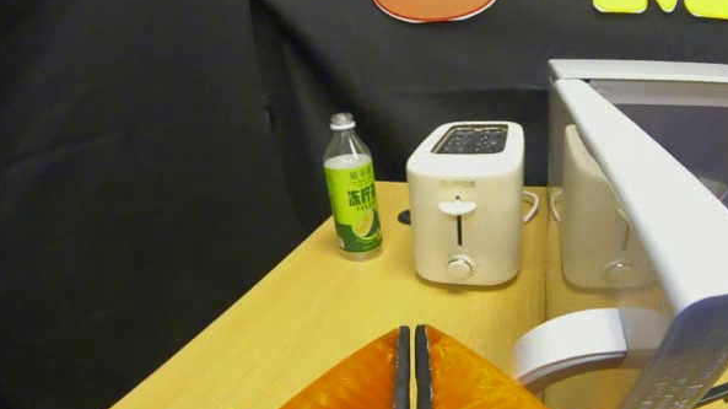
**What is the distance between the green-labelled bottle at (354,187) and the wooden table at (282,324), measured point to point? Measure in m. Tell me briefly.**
I get 0.192m.

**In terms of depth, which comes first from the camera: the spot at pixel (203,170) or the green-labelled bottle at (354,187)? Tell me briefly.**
That's the green-labelled bottle at (354,187).

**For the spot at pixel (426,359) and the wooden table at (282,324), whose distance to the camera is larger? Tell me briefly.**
The wooden table at (282,324).

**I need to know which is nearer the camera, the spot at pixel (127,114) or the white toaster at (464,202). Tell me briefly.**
The white toaster at (464,202) is closest.

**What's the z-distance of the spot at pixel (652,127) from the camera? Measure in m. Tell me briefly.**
0.303m, roughly.

